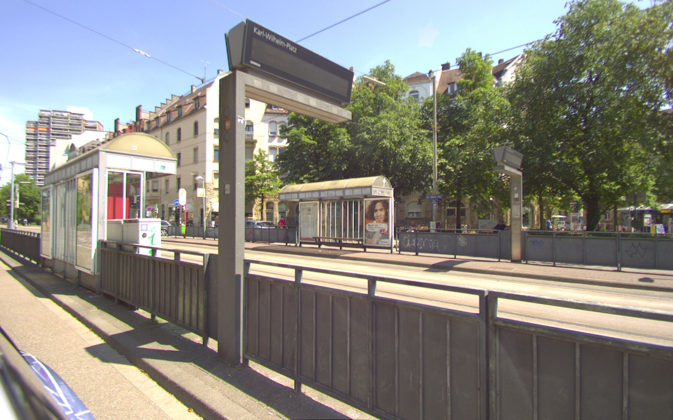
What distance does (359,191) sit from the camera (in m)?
12.8

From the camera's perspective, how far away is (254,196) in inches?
1574

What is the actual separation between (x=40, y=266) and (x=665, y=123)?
23.0 meters

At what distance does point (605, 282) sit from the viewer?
7.55m

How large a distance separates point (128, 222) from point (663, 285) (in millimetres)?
9950

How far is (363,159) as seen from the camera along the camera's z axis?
1083 inches

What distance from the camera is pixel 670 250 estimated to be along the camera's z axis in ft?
27.2

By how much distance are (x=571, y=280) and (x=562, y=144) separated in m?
11.2

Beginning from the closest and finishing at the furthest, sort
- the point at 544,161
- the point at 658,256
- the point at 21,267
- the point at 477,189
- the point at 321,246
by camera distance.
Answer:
the point at 658,256
the point at 21,267
the point at 321,246
the point at 544,161
the point at 477,189

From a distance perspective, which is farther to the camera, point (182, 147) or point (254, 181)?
point (182, 147)

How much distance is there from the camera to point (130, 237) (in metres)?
5.35

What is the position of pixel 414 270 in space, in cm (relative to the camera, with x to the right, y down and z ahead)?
(241, 174, 1016)

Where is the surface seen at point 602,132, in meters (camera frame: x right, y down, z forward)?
(12.76, -3.48, 16.47)

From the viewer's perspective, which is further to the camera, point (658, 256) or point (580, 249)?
point (580, 249)

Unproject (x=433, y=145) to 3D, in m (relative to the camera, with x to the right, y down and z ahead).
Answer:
(7.37, -4.46, 25.12)

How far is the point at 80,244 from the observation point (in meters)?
6.57

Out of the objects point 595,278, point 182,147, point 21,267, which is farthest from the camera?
point 182,147

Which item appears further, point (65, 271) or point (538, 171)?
point (538, 171)

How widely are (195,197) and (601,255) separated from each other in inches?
1734

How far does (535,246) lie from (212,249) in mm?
14369

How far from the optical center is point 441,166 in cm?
2533

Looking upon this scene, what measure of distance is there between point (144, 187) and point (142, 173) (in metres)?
1.71

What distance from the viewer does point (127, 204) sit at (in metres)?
6.77
